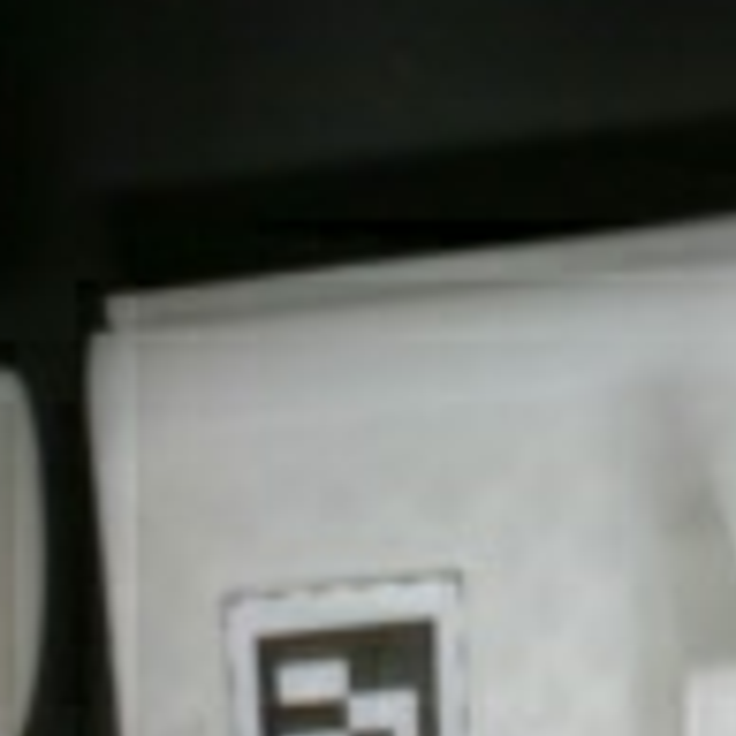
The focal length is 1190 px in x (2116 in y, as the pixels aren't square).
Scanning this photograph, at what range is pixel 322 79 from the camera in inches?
5.23

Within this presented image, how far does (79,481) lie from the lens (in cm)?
14.2

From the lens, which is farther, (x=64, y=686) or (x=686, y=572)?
(x=64, y=686)

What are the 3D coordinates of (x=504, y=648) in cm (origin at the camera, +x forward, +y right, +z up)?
(13.0, 1.5, -1.7)

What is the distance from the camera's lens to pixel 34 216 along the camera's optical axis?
0.137m

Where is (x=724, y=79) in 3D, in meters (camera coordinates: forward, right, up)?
(0.131, 0.039, 0.018)

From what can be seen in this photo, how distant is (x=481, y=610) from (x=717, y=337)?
29 mm

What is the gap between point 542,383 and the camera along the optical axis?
12.5 centimetres

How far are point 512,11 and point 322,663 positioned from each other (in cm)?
4.5

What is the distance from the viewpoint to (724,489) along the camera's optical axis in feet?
0.412

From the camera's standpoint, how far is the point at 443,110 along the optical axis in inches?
5.24

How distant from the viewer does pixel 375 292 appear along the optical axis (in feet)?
0.427

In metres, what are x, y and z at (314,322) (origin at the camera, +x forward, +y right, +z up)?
(0.127, -0.006, 0.003)

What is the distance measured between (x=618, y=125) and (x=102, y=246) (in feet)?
0.191

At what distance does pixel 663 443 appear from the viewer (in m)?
0.125

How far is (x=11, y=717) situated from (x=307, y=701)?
0.109 feet

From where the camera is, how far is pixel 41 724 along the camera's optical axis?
5.83 inches

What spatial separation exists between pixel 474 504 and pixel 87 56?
1.98 inches

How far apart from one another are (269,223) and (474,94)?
2.4 centimetres
